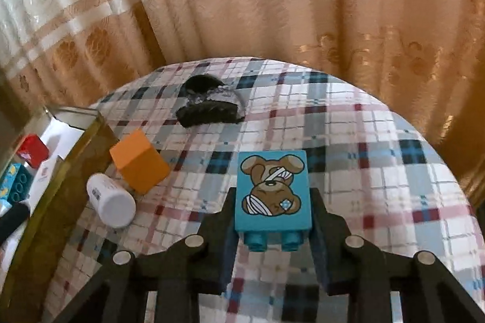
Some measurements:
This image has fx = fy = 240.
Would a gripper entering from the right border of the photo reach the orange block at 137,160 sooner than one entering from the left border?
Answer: no
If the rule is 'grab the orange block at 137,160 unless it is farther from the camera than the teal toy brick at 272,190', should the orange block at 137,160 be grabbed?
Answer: no
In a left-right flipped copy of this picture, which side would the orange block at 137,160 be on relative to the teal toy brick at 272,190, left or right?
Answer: right
